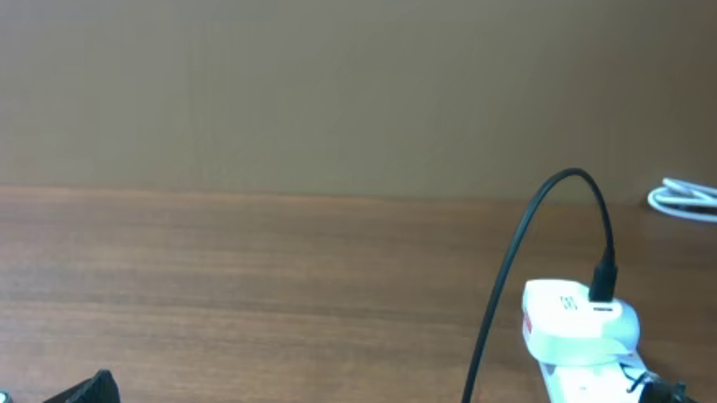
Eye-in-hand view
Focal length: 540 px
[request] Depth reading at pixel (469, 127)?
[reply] about 60.8 cm
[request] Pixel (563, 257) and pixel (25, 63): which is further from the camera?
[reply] pixel (25, 63)
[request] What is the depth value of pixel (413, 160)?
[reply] about 62.8 cm
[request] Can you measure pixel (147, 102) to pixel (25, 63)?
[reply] about 13.8 cm
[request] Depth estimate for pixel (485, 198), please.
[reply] about 64.3 cm
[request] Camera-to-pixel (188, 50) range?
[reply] about 59.1 cm
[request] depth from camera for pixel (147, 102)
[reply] about 61.8 cm
